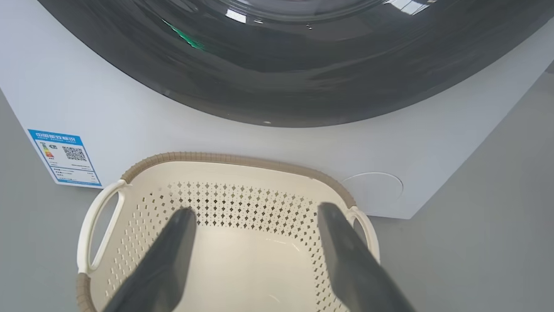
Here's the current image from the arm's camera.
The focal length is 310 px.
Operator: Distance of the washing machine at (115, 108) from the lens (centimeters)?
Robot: 34.2 centimeters
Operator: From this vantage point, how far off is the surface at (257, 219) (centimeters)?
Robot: 45.0 centimeters
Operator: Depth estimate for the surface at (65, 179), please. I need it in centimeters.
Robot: 44.4 centimeters
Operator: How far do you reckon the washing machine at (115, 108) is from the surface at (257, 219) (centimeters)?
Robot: 24.0 centimeters
